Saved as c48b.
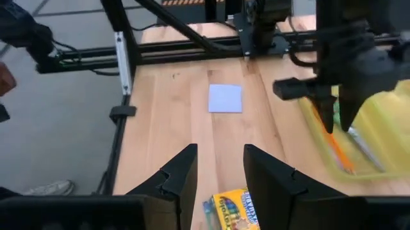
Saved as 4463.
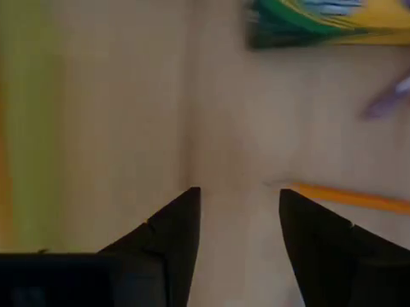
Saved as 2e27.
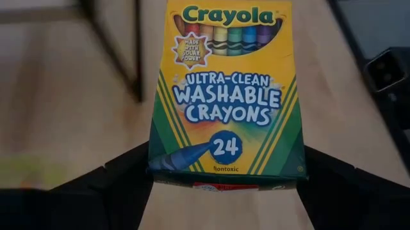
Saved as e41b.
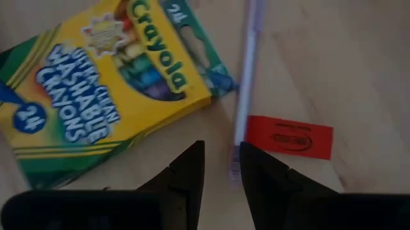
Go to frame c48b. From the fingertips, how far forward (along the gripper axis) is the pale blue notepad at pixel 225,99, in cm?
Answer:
~38.6 cm
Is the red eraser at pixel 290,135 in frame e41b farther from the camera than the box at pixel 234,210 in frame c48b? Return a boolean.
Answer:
false
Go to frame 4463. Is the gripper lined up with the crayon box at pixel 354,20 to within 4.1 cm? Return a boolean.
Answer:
false
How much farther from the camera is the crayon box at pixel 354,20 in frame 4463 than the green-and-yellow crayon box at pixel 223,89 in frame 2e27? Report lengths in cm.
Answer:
4.1 cm
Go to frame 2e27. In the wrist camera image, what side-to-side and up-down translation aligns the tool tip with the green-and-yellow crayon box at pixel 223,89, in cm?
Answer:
left: 0.2 cm, up: 3.4 cm
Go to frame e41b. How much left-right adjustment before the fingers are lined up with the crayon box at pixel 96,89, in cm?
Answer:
left: 6.5 cm
